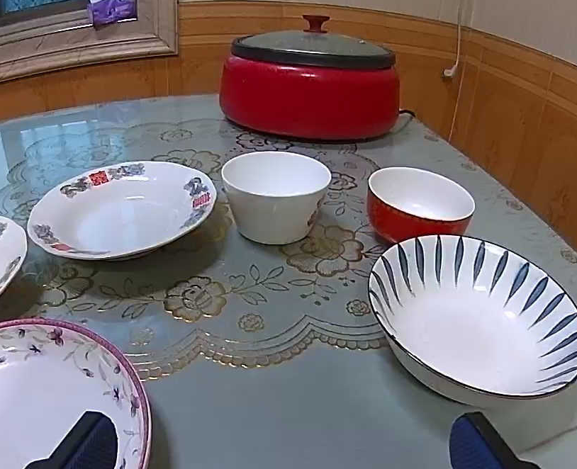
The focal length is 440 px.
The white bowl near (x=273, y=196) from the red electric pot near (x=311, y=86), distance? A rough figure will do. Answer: 31 cm
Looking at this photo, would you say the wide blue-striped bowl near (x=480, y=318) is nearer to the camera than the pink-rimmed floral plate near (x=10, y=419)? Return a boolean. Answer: false
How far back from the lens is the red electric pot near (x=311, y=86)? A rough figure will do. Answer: 63 cm
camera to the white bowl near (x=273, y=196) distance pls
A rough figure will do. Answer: 38 cm
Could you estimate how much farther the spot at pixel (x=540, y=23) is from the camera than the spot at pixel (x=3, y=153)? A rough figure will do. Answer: 53 cm
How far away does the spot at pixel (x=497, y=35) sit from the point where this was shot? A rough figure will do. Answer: 138 cm
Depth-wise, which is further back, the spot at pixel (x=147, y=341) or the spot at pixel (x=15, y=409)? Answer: the spot at pixel (x=147, y=341)
